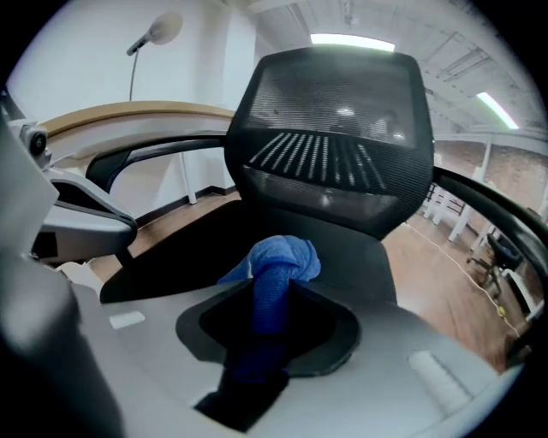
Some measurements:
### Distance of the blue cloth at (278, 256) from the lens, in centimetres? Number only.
9.8

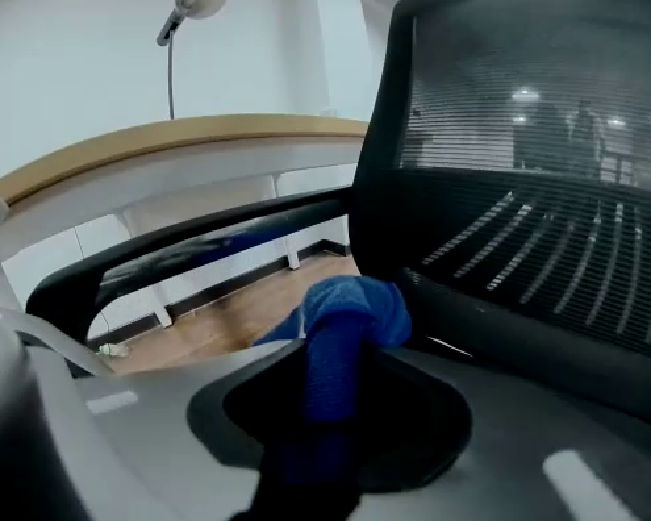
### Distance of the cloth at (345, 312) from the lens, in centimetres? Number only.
9.9

